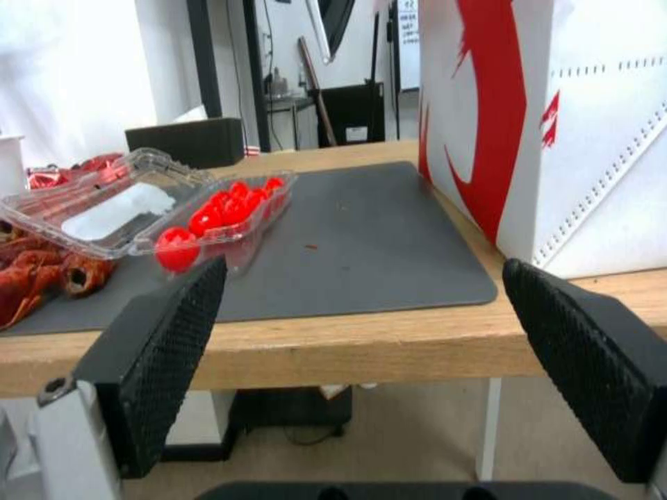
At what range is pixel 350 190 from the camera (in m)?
0.461

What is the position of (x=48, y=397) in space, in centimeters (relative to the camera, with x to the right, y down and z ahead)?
(-5.6, 2.2, 6.6)

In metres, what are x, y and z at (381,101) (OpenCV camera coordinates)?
(0.370, -0.882, 2.682)

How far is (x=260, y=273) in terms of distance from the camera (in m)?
0.282

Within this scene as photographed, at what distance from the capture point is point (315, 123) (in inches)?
105.39

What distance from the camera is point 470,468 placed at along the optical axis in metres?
1.009

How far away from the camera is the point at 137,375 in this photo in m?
0.073

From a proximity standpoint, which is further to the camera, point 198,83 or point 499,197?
point 198,83

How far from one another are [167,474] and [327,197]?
1.040 metres

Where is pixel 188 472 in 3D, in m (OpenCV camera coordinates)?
(-0.479, 0.546, 1.102)

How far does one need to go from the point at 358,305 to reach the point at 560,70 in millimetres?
156

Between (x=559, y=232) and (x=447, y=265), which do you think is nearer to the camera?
(x=559, y=232)

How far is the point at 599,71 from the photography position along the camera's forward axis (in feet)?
0.623

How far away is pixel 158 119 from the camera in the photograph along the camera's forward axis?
84.3cm

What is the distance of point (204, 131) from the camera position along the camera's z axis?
0.727m

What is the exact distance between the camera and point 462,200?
308 mm

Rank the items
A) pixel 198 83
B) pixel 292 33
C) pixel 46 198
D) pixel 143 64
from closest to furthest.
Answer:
1. pixel 46 198
2. pixel 143 64
3. pixel 198 83
4. pixel 292 33

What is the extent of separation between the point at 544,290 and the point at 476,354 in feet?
0.329

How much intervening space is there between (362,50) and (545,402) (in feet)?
7.177

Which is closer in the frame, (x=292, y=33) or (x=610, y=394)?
(x=610, y=394)

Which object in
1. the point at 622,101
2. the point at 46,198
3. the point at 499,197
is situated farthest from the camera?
the point at 46,198

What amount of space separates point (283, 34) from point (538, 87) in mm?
2747

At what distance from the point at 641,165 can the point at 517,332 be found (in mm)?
112
